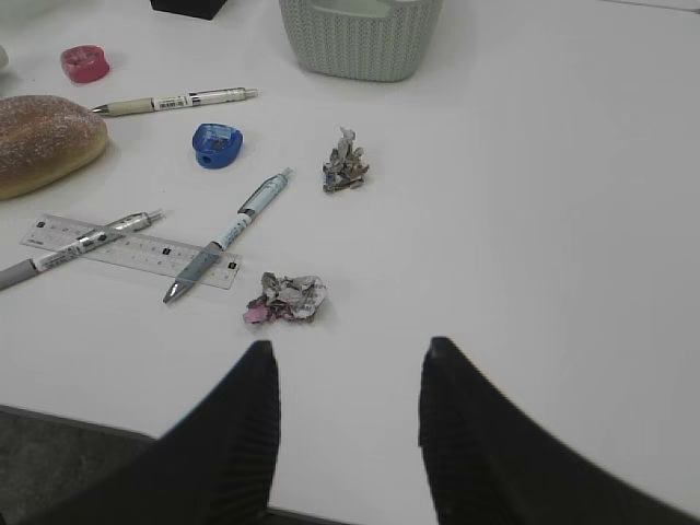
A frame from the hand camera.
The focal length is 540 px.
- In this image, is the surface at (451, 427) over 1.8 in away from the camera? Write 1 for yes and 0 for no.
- 1
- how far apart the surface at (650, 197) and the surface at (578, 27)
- 9.7 in.
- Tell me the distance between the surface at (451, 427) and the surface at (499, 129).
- 17.2 in.
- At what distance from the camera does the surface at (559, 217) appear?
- 17.0 in.
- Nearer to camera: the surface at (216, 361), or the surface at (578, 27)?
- The surface at (216, 361).
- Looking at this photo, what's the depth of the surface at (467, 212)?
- 17.1 in.
